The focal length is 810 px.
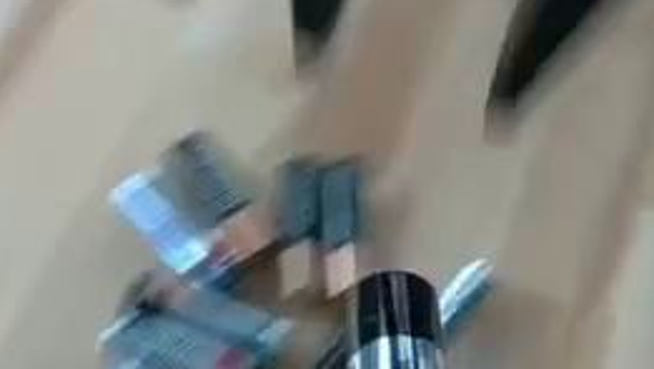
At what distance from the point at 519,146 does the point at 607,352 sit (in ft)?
0.265

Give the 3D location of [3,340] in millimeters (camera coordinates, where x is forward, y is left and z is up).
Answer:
(246, 99, -48)

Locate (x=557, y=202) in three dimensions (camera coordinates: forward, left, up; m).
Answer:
(0.287, -0.081, -0.007)

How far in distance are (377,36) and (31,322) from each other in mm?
163

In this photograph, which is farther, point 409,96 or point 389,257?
point 409,96

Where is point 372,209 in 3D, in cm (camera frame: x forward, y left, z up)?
(27.9, -1.5, -0.9)

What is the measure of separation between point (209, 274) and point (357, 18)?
0.400 ft

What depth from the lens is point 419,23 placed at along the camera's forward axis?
0.322 metres

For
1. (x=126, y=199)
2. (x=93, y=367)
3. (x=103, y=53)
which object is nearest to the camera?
(x=93, y=367)

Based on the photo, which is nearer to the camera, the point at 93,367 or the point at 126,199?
the point at 93,367

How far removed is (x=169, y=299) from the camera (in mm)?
249

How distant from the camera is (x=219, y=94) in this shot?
0.978ft

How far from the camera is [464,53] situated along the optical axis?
1.038 ft

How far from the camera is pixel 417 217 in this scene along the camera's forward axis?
10.99 inches

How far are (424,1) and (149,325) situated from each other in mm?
169

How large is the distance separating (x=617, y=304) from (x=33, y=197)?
0.198m

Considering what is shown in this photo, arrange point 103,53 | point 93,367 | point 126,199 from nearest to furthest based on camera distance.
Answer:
point 93,367 → point 126,199 → point 103,53

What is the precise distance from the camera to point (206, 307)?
24.8 centimetres

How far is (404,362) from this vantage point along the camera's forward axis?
0.102m

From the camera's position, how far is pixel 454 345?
256 mm

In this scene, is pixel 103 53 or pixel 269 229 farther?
pixel 103 53

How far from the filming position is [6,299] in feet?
0.830

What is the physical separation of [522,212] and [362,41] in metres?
0.089
